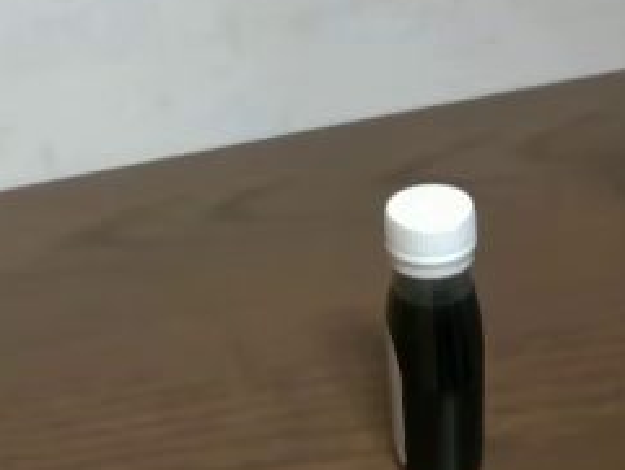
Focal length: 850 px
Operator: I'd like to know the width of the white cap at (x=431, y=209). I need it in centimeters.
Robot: 3.0 cm
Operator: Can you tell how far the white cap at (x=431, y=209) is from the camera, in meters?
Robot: 0.278 m
